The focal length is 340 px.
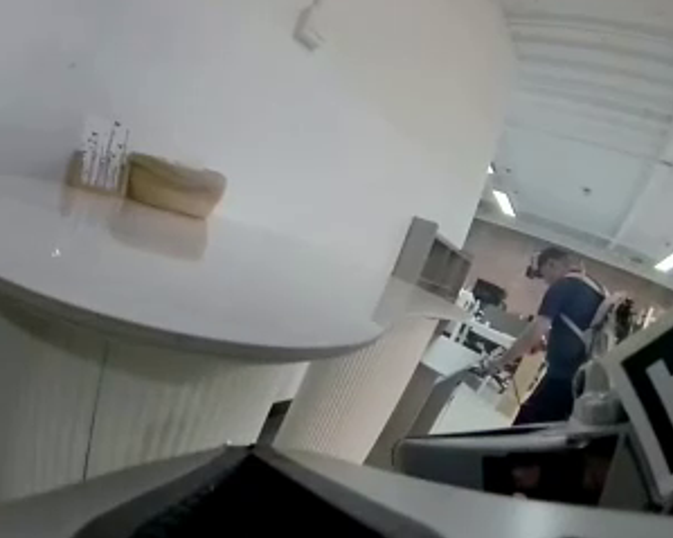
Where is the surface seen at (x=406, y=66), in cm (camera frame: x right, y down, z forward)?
(27.9, -72.5, 116.8)

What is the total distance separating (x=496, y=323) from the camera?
12.592ft

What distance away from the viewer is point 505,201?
4936mm

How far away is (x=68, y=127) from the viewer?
44.3 cm

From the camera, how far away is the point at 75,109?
0.443m

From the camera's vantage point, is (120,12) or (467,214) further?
(467,214)

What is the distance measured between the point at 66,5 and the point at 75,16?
0.025 metres

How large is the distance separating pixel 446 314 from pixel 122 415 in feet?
2.279

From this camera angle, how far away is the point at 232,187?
769mm

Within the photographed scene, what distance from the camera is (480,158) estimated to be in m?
2.070

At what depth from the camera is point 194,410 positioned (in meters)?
0.238

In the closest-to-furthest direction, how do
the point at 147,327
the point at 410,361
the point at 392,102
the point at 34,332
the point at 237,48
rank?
the point at 147,327
the point at 34,332
the point at 237,48
the point at 410,361
the point at 392,102

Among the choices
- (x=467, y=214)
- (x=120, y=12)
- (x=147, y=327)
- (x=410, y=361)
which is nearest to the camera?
(x=147, y=327)

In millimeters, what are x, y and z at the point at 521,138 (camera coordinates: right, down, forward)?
(1909, -1302, 3338)

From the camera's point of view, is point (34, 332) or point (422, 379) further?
point (422, 379)

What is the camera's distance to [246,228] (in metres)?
0.771

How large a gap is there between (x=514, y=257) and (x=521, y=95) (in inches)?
127.83

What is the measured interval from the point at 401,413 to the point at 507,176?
13.100 ft

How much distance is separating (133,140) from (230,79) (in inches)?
10.26

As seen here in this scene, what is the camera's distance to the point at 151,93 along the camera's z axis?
545mm

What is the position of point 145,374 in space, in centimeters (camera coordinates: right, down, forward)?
(-13.0, 7.5, 20.3)

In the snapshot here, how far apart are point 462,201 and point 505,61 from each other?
3.239 feet

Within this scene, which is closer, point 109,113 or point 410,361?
point 109,113
